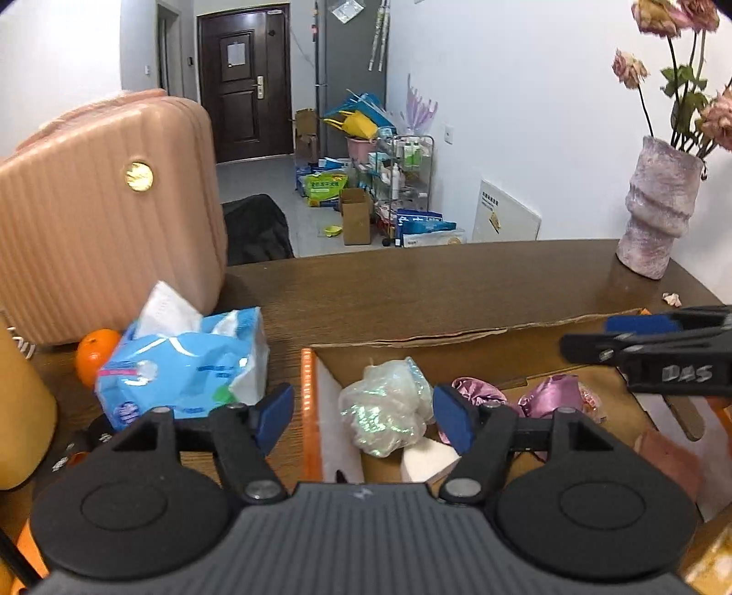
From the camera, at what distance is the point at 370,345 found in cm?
23.6

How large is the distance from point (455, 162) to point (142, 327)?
1.671 meters

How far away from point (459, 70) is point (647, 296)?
57.88 inches

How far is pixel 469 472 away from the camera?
62 mm

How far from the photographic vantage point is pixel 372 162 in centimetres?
217.5

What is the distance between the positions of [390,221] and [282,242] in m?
1.096

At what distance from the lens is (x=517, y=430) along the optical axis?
3.49 inches

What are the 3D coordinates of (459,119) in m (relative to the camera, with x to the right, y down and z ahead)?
(0.464, -0.915, 1.462)

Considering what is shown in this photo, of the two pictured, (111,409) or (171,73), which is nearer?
(111,409)

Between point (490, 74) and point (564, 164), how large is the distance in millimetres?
587

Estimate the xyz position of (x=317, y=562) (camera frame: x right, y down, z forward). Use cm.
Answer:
(-0.7, 3.8, 4.0)

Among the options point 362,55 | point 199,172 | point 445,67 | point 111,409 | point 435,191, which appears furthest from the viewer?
point 362,55

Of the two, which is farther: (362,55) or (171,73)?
(171,73)

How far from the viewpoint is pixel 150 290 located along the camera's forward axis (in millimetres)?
286

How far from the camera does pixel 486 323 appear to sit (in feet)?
1.180

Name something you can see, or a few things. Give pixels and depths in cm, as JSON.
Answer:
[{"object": "cardboard box", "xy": [458, 339], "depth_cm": 24.5}, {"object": "desk", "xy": [412, 284], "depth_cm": 41.6}]

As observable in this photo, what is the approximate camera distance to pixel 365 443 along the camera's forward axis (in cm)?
20.8

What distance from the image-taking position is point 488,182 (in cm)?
132.1
